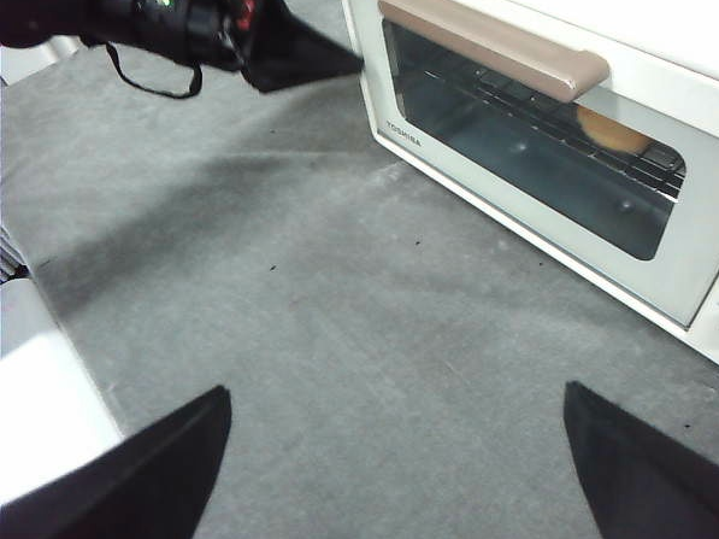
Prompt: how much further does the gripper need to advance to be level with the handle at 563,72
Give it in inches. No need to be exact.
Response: about 6 in

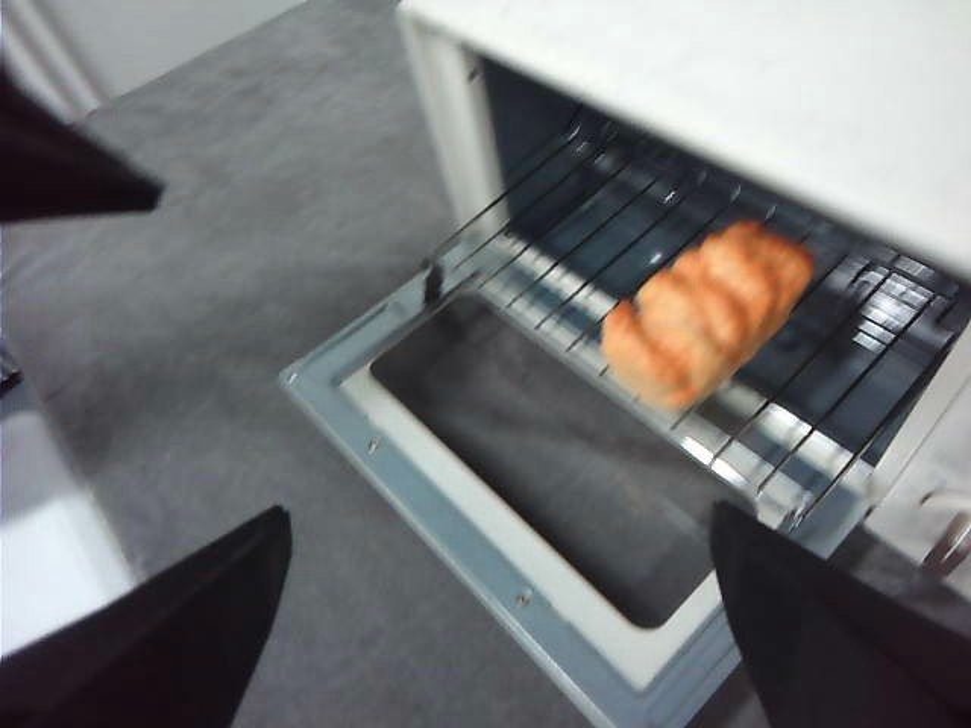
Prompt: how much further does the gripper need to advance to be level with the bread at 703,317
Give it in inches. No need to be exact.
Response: about 7 in

